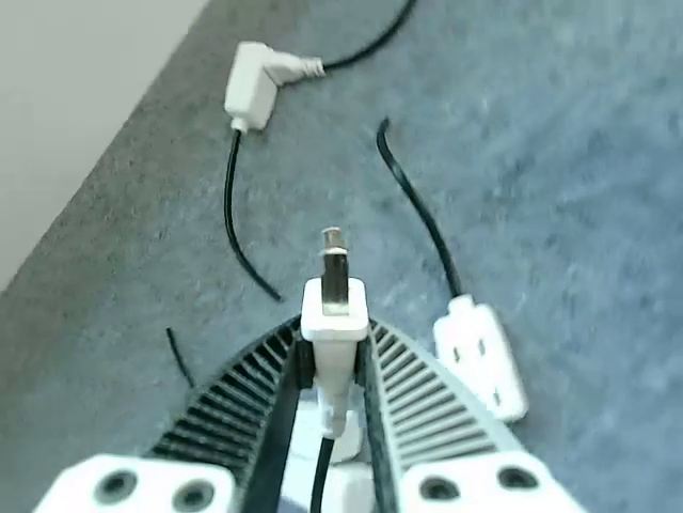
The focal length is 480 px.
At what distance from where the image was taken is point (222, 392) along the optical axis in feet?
0.321

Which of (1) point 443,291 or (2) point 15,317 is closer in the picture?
(1) point 443,291

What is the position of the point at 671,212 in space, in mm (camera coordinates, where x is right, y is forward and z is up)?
(139, 203, 19)

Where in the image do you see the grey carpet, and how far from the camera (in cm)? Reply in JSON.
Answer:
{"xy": [566, 160], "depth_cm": 22.8}

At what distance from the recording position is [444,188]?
25.6 centimetres

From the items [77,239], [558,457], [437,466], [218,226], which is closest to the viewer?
[437,466]

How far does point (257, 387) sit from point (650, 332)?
0.175 meters

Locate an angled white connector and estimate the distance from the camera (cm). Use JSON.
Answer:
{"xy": [254, 88], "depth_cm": 32.0}

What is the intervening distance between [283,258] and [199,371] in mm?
94

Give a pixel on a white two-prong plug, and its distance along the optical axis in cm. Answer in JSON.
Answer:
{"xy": [333, 305], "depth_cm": 12.0}

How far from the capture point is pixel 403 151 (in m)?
0.273

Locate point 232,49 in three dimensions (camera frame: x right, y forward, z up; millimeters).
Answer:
(-82, 365, 156)

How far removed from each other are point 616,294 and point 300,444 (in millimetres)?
159

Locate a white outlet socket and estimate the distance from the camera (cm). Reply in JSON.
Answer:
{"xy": [482, 358], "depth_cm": 20.9}

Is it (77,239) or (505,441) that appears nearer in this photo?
(505,441)

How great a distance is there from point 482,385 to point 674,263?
9.3 cm

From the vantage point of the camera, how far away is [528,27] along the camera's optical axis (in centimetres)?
25.0

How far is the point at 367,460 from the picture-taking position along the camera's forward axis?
0.245 metres

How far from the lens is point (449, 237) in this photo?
0.250 m

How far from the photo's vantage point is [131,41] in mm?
392

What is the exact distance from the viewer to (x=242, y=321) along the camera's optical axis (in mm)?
306
